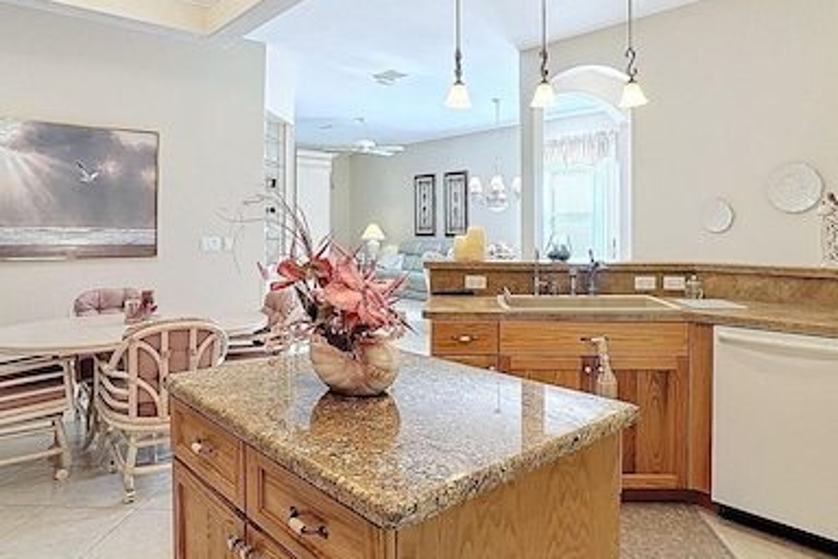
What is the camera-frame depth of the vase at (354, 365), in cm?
136.3
